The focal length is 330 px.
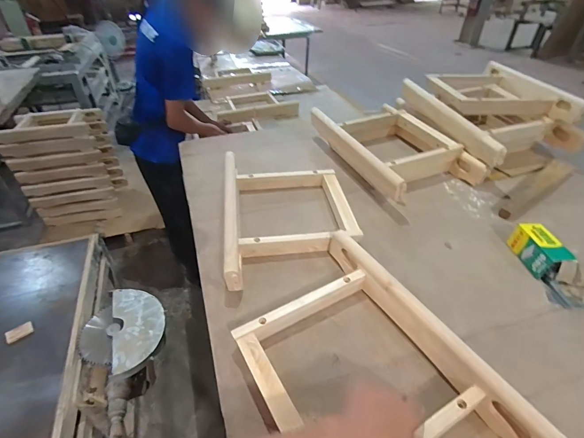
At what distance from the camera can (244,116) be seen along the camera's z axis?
70.20 inches

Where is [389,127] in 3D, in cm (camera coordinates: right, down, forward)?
(35.8, -33.8, 123.1)

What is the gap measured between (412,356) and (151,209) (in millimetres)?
2039

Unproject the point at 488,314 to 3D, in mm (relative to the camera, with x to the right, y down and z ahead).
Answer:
(392, 192, 678)

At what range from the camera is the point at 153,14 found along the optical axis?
1.15 metres

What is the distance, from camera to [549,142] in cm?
116.4

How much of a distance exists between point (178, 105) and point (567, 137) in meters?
1.39

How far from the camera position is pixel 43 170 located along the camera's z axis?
1.87 m

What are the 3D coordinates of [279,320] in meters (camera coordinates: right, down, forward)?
(-0.025, 0.190, 0.610)

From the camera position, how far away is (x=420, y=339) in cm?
59.3

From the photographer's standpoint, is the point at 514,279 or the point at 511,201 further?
the point at 511,201

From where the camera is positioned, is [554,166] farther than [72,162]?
No

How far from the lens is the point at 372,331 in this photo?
636 millimetres

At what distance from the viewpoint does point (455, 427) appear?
514mm

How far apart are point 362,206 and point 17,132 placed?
1.83 meters

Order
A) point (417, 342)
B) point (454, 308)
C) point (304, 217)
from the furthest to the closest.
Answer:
1. point (304, 217)
2. point (454, 308)
3. point (417, 342)

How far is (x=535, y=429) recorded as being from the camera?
1.513 feet

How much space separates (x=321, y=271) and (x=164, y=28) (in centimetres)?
106.9

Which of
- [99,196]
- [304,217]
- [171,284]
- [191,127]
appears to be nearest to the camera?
[304,217]

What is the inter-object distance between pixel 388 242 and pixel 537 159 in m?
0.69

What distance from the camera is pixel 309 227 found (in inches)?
34.46

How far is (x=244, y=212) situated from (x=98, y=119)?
1.67 metres

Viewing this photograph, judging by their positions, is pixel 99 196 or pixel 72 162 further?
pixel 99 196
